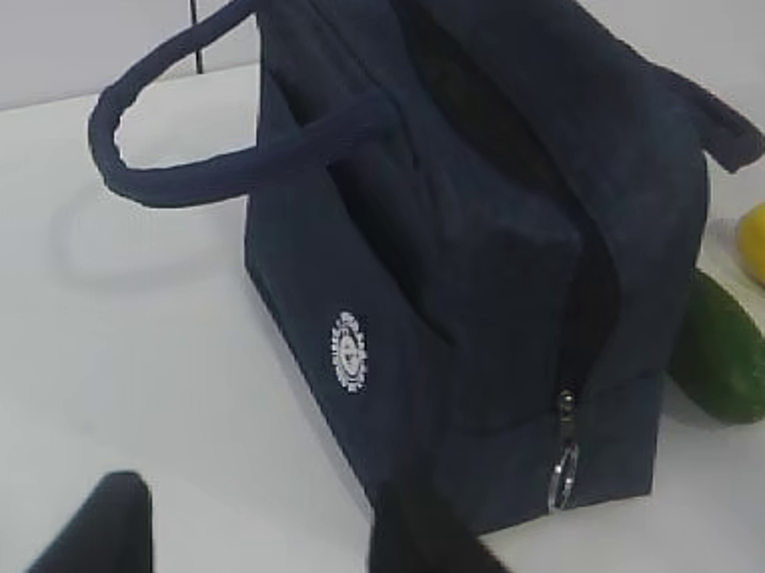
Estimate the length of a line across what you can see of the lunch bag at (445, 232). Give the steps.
Actual size ≈ 21.9 cm
Edges: (293, 361), (649, 62)
Size in pixels = √((649 - 293)² + (361 - 62)²) = 465 px
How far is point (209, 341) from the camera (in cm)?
53.1
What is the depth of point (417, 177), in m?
0.34
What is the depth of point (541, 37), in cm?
38.9
